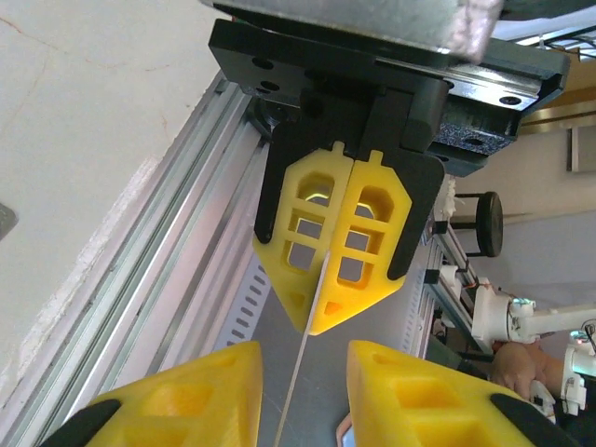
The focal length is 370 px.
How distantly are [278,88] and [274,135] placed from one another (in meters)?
0.024

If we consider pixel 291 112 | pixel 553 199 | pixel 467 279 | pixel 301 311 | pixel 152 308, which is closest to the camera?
pixel 301 311

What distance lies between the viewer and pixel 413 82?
9.9 cm

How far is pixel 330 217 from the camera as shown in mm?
110

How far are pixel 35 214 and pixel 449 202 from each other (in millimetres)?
751

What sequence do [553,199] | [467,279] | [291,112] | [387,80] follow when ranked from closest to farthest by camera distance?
1. [387,80]
2. [291,112]
3. [467,279]
4. [553,199]

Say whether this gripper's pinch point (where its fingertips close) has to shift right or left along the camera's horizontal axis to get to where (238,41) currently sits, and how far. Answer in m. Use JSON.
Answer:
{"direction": "left", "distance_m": 0.019}

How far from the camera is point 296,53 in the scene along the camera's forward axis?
102mm

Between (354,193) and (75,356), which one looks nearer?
(354,193)

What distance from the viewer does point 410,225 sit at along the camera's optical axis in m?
0.108

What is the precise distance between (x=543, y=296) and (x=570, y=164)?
2.901ft

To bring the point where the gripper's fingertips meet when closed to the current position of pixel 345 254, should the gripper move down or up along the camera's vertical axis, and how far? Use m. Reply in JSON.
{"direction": "up", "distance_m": 0.025}

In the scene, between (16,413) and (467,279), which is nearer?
(16,413)

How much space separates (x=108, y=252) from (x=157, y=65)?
0.148 metres

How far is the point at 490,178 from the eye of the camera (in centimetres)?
260.3

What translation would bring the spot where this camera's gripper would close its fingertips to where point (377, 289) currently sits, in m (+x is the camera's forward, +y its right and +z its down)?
(0.022, 0.023, -0.014)

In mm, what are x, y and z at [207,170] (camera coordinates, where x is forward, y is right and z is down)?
(318, -79, -45)

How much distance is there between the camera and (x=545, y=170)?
95.35 inches

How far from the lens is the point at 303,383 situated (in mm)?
410

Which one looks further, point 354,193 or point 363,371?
point 354,193

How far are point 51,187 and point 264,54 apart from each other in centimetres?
19.1

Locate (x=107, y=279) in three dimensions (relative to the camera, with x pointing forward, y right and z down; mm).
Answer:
(251, -132, 39)

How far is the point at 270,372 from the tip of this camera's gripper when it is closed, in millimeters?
306

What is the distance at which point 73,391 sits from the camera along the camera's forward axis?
0.762ft

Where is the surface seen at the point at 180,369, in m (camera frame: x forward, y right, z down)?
(0.075, -0.025, 0.030)

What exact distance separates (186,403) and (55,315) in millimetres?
201

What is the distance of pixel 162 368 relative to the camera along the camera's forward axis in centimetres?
28.1
